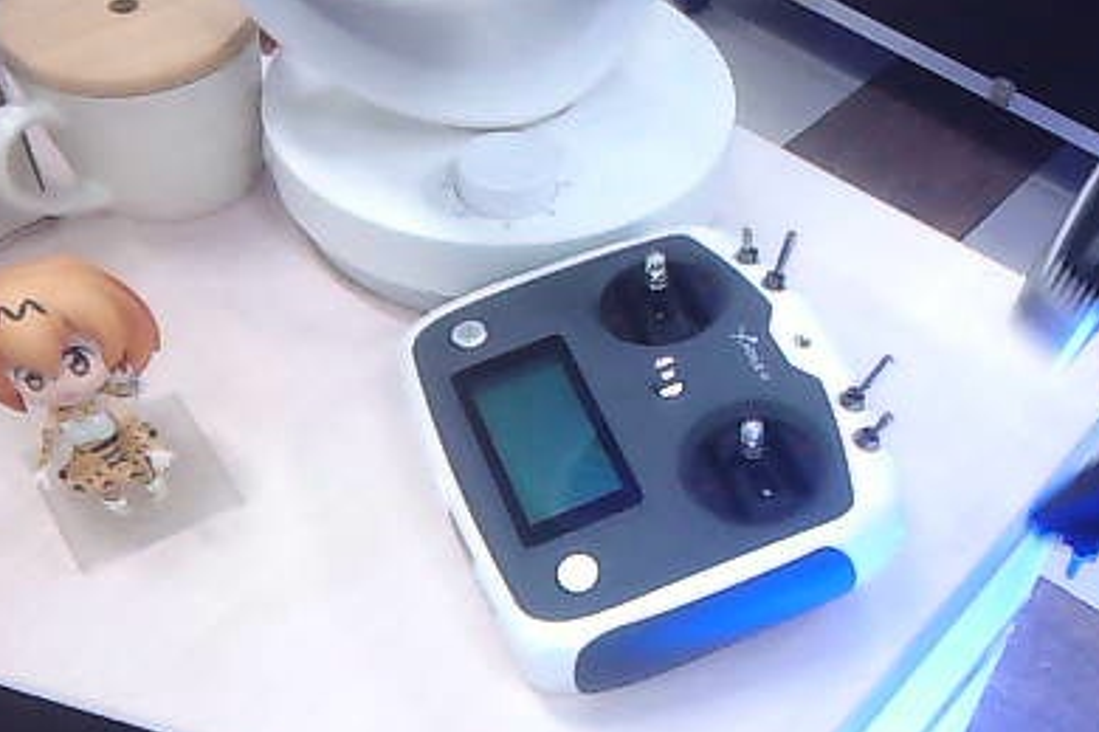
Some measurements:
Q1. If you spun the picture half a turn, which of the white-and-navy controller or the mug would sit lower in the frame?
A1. the mug

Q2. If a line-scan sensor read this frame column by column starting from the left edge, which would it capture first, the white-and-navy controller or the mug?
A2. the mug

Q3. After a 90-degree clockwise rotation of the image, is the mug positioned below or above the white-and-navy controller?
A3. above

